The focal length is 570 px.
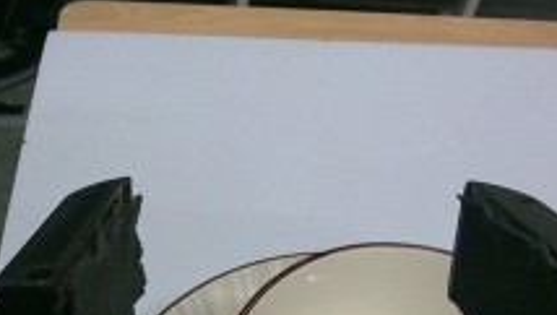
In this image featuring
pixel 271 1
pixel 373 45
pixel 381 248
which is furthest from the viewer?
pixel 271 1

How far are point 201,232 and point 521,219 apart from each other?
0.633 feet

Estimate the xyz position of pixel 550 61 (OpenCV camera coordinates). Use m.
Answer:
(0.214, -0.075, 0.467)

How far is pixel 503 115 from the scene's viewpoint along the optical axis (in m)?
0.389

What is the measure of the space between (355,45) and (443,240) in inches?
7.78

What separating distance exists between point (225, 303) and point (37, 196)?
0.395 feet

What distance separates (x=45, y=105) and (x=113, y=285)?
0.266 meters

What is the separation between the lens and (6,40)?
1418 millimetres

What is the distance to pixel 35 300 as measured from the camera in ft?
0.217

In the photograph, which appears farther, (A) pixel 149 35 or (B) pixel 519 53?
(B) pixel 519 53

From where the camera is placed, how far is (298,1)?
6.453ft

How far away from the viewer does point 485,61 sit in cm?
45.0

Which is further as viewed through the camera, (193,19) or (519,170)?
(193,19)

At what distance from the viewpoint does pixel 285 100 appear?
0.364 metres

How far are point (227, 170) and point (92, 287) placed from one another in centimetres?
22.6

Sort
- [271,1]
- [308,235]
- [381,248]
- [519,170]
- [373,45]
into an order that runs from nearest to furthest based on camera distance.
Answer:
[381,248]
[308,235]
[519,170]
[373,45]
[271,1]

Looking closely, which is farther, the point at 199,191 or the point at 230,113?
the point at 230,113

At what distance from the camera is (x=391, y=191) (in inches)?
12.17

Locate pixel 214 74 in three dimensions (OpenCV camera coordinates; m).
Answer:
(-0.042, -0.054, 0.376)

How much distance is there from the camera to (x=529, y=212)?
0.297ft

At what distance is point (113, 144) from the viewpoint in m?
0.304

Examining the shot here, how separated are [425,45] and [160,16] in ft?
0.701

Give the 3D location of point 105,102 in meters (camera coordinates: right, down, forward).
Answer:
(-0.103, -0.032, 0.332)
